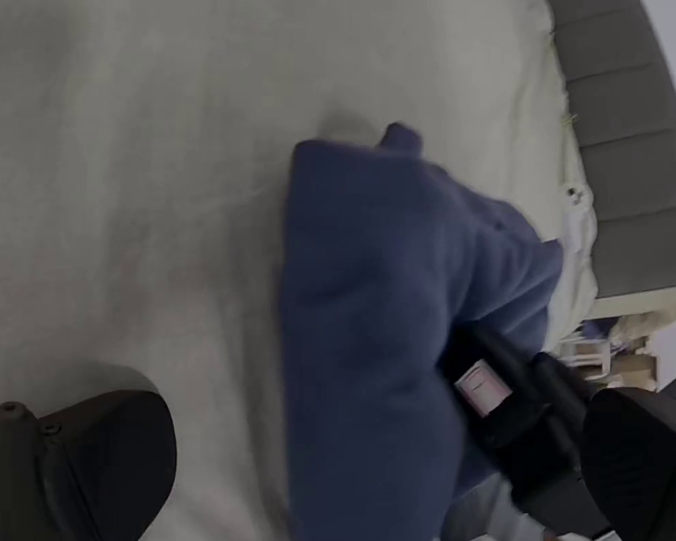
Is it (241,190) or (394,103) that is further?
(394,103)

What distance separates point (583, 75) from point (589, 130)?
133 millimetres

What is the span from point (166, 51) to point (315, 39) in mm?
75

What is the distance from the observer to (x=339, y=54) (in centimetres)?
15.6

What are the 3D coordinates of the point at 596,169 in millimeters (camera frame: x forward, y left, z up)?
(662, -537, 196)

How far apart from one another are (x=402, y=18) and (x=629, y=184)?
691mm

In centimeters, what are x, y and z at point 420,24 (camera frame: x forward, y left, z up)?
(23.0, -5.6, 17.3)

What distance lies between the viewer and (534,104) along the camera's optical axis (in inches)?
20.69

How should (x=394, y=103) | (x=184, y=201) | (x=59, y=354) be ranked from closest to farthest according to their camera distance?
1. (x=59, y=354)
2. (x=184, y=201)
3. (x=394, y=103)

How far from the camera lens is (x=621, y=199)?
0.634 m

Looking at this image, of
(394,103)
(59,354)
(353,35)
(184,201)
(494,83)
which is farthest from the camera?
(494,83)

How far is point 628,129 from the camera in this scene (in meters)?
0.607

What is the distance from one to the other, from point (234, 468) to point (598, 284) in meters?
0.801

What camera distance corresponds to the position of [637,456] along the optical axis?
61 millimetres

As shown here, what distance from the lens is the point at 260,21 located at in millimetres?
120

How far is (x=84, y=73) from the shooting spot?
0.248ft

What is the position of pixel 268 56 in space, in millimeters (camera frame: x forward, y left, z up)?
(124, 27, 76)

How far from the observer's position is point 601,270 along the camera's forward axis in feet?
2.207

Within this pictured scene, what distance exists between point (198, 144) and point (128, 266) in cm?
4.0

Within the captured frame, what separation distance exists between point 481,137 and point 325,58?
0.216 metres

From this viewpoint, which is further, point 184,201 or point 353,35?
point 353,35

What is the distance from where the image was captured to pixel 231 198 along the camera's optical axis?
0.379 feet

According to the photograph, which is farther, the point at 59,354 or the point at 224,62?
the point at 224,62
